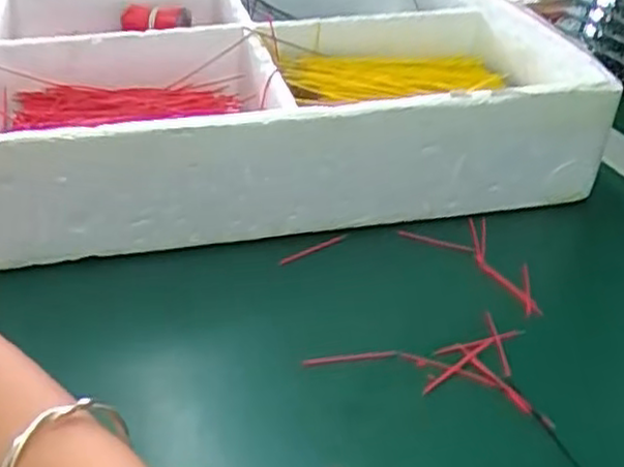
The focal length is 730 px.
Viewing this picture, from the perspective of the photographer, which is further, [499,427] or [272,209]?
[272,209]

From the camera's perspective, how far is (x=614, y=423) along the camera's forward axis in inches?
18.82

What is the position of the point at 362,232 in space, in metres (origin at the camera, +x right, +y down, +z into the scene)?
(0.029, 0.000, 0.427)

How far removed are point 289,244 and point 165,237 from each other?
2.80 inches

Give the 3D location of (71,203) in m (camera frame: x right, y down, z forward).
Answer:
(-0.127, -0.016, 0.379)

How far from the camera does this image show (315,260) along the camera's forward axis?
0.408 meters

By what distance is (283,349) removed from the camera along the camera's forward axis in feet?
1.165

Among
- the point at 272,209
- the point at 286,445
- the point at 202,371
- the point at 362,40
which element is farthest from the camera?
the point at 362,40

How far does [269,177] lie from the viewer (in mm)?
389

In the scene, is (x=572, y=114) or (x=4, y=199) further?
(x=572, y=114)

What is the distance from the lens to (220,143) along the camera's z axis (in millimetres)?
368

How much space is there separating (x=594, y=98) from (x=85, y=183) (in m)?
0.279

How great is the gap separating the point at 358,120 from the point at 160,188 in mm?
109

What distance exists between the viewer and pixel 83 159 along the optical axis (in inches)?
14.31

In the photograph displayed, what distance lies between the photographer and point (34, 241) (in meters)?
0.387

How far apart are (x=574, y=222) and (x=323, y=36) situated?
203mm

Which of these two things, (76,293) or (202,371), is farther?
(76,293)

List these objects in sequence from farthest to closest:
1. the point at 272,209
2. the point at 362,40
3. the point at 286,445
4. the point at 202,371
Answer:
the point at 362,40, the point at 272,209, the point at 202,371, the point at 286,445

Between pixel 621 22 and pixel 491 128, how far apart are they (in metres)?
0.287

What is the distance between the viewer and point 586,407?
483mm

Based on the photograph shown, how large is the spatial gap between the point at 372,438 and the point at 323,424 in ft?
0.069

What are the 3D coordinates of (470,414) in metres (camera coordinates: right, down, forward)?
(0.068, 0.078, 0.322)

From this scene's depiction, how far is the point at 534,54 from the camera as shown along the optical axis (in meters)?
0.487
